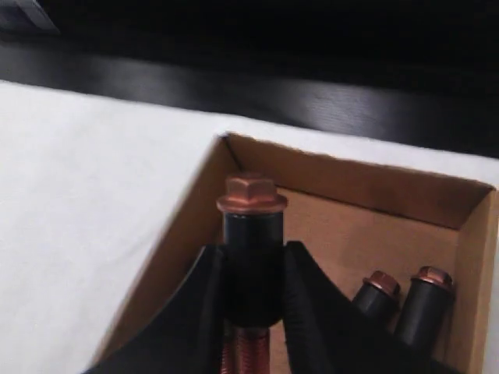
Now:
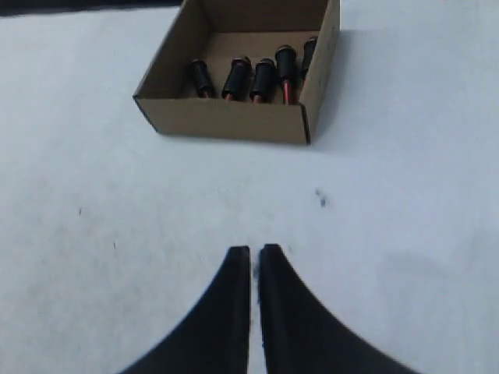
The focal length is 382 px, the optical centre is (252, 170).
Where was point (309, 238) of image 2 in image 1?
out of view
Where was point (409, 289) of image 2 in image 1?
out of view
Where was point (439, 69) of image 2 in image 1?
out of view
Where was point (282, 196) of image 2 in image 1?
out of view
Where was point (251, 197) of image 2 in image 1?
out of view
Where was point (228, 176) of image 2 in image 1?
out of view
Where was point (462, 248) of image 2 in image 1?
out of view
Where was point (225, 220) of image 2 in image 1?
out of view
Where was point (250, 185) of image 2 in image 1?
out of view
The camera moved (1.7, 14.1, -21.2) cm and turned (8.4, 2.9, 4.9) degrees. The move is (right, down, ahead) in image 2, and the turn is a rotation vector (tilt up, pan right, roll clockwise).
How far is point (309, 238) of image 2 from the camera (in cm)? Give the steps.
In image 1: out of view, so can't triangulate
Estimated depth ≈ 31.6 cm
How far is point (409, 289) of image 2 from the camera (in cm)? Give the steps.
In image 1: out of view, so can't triangulate
Estimated depth ≈ 27.3 cm
